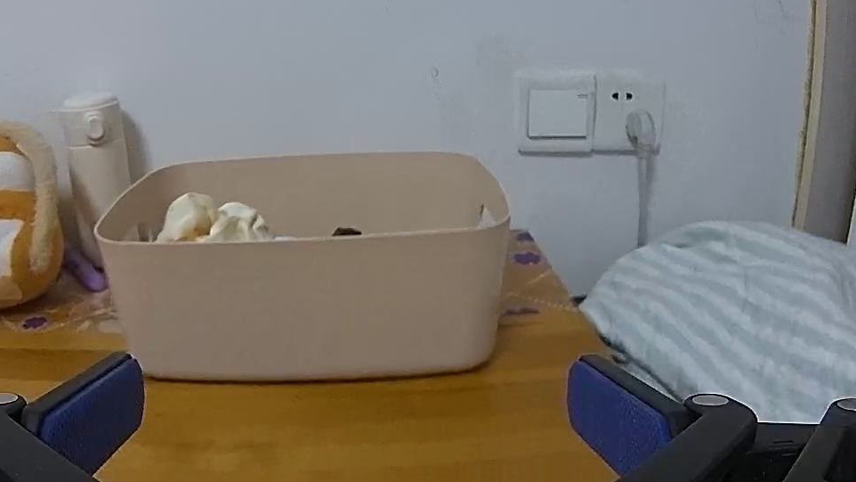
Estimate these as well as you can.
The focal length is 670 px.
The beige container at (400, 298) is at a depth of 43.5 centimetres.
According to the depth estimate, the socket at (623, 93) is 67.2 centimetres from the camera.
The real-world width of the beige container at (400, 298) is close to 27.4 centimetres.
